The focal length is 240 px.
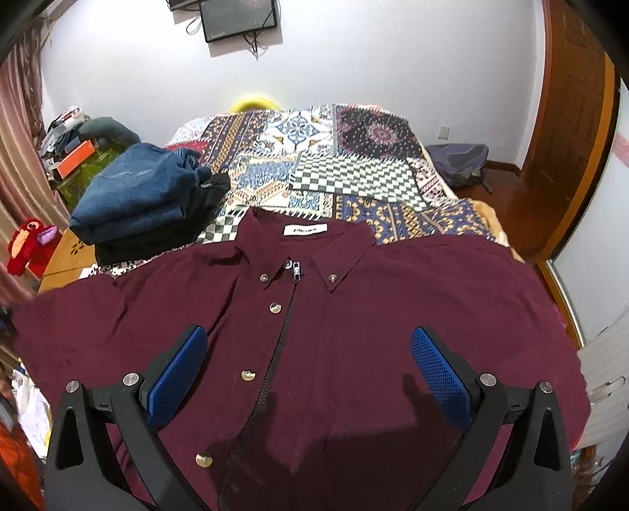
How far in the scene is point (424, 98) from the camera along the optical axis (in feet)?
3.809

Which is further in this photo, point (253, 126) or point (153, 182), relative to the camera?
point (253, 126)

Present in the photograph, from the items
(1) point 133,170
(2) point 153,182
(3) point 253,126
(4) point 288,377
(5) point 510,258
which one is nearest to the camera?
(4) point 288,377

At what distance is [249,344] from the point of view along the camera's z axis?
23.3 cm

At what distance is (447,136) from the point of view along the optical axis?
1355 mm

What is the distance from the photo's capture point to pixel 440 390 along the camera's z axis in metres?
0.073

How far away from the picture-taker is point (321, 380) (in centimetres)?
19.1

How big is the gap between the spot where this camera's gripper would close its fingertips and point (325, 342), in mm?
109

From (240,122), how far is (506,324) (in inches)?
31.36

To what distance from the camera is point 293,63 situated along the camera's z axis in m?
1.039

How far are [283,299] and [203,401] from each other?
14.8 cm

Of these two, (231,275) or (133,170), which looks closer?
(231,275)

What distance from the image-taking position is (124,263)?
1.180 feet

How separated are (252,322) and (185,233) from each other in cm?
20.4

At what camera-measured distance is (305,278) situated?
30.3 centimetres

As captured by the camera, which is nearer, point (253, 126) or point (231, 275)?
point (231, 275)

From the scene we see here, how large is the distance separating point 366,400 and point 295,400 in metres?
0.059

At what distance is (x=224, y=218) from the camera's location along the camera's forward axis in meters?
0.389

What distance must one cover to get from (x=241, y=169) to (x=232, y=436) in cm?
50.0

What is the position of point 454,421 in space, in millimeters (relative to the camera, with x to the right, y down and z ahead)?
(51, 56, 58)

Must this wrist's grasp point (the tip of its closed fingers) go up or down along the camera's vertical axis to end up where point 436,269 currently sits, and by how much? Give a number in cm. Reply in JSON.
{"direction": "up", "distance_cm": 2.5}

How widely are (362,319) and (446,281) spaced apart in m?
0.101

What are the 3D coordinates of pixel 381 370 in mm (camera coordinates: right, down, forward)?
(63, 92, 181)

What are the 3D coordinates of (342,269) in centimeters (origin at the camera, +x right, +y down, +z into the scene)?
(4.4, 1.1, 30.1)

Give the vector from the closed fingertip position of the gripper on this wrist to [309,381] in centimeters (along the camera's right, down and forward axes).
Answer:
(0.2, 7.0, 6.4)

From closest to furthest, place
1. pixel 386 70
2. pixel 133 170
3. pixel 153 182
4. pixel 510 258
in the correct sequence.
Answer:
pixel 510 258, pixel 153 182, pixel 133 170, pixel 386 70

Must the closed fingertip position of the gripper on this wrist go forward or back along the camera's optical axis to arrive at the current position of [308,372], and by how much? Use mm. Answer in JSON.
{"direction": "forward", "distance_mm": 73}
